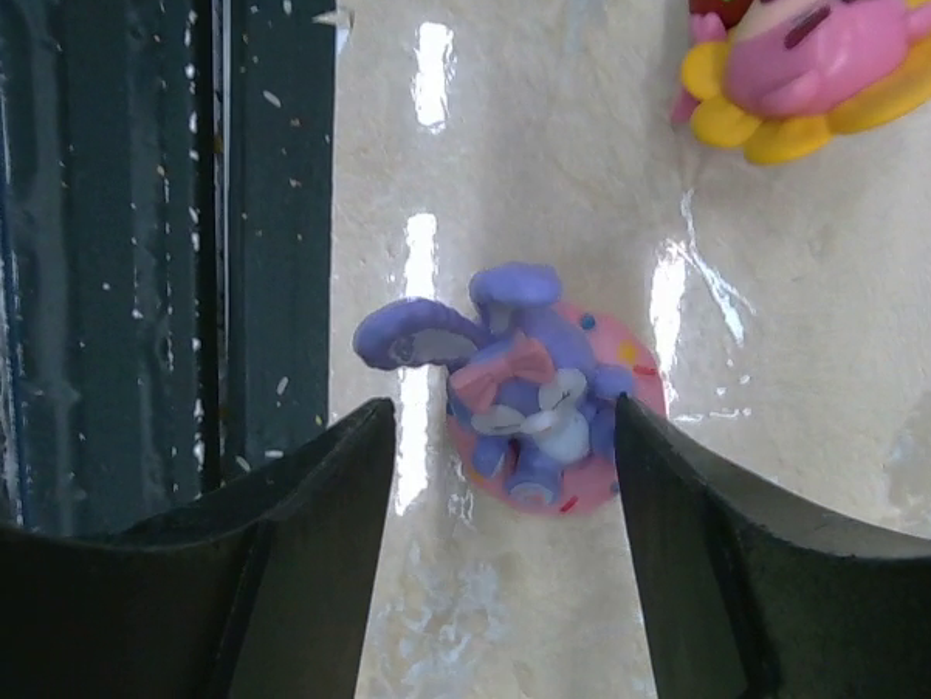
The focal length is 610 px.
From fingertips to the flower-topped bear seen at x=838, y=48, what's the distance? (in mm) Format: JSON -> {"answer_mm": 103}
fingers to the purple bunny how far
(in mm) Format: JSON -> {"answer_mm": 18}
